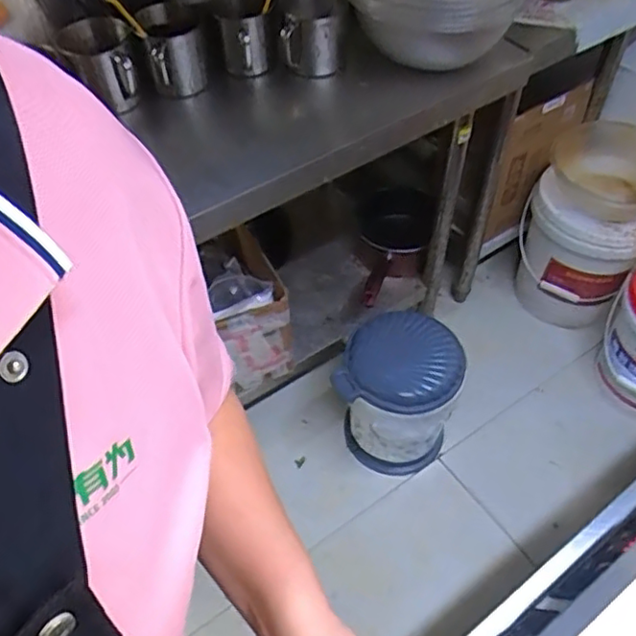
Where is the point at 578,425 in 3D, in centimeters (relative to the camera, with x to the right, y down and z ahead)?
(67.7, 27.9, 163.1)

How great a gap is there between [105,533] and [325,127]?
97.6 cm

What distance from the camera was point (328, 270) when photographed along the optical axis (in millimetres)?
1627

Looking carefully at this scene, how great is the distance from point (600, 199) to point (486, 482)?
2.464ft

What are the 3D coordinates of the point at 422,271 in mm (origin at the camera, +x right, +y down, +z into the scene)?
(265, -116, 1608)

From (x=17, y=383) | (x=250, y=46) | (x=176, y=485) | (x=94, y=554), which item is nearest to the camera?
(x=17, y=383)

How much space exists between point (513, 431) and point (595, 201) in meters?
0.61

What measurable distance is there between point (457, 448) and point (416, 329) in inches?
14.93

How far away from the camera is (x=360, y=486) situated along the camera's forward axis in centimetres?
154.8

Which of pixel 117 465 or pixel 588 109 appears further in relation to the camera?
pixel 588 109

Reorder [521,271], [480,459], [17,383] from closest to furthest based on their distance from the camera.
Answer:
[17,383] → [480,459] → [521,271]

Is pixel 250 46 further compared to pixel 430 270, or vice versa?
pixel 430 270

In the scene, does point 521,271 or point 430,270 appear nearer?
point 430,270

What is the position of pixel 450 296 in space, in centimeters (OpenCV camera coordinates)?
(40.0, -6.3, 191.3)

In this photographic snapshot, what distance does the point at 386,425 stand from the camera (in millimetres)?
1285

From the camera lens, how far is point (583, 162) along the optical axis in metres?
1.70

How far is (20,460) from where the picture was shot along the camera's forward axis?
20.1 centimetres

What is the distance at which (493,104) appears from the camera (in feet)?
4.03

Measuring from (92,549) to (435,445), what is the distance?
1.39 m

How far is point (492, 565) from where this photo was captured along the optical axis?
1.43m

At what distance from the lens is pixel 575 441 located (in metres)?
1.59

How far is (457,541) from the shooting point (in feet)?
4.85

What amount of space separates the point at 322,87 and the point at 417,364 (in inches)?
23.06
